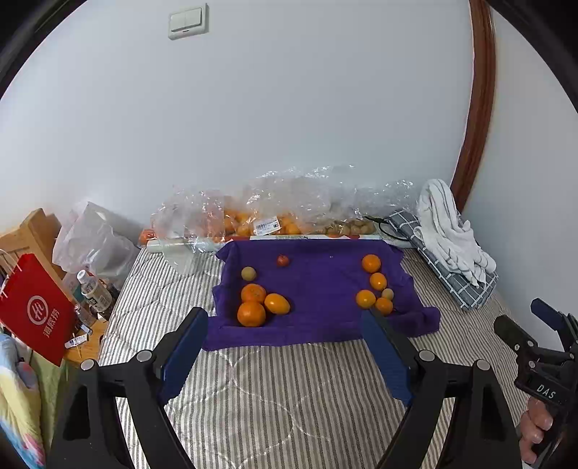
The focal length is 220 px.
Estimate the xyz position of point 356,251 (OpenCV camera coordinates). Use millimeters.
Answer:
(147, 3, 459)

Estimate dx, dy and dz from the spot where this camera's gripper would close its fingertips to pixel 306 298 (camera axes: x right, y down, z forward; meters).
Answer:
(0.035, 0.049, 0.245)

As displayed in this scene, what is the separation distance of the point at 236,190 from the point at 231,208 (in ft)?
0.16

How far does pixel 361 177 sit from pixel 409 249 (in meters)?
0.23

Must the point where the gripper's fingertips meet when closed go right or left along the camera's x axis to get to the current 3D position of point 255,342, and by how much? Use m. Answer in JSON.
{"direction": "left", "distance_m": 0.046}

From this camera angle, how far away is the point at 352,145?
0.49m

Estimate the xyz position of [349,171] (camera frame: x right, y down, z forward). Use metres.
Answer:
(0.141, -0.180, 0.469)

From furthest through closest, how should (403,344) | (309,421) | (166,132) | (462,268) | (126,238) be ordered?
(126,238)
(166,132)
(462,268)
(309,421)
(403,344)

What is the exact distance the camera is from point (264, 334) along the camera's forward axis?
0.959 ft

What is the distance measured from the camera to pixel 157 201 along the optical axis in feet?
1.72

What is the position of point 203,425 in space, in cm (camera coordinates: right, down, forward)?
(-10.5, 22.2, 20.2)

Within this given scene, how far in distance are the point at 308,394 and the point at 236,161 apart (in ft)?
1.61

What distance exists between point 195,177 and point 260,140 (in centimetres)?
18.5

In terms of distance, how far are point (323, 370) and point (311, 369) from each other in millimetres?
17

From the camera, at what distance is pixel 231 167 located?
49.7 cm

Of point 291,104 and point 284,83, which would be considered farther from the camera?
point 291,104

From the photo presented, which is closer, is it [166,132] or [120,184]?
[166,132]

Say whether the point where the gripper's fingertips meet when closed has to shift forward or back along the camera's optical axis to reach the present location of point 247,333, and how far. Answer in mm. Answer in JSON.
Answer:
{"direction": "forward", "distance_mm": 157}

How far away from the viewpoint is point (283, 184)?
0.51 m

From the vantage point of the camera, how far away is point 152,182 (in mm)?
487

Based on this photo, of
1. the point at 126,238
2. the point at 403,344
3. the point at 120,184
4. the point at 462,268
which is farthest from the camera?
the point at 126,238

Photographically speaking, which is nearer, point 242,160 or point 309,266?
point 309,266

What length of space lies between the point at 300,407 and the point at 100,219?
58.5 cm

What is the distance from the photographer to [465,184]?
0.54 m

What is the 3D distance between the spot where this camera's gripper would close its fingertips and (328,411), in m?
0.21

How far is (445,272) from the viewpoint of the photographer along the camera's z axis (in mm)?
383

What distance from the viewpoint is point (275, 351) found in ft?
0.99
